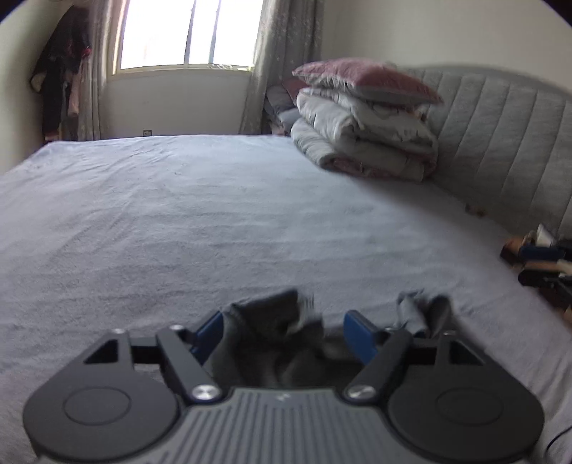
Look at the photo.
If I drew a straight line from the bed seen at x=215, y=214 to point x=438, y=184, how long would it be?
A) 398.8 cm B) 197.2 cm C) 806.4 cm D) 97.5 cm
D

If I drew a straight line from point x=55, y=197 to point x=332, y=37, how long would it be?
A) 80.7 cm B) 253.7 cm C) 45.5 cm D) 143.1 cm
B

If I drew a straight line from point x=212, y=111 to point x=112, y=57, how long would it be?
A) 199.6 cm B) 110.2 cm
B

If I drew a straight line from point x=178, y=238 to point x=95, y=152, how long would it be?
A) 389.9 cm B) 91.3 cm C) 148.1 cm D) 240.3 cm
B

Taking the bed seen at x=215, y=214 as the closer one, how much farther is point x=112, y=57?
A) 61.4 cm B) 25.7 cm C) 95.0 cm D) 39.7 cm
C

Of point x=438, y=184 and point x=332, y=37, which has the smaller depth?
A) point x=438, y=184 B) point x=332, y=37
A

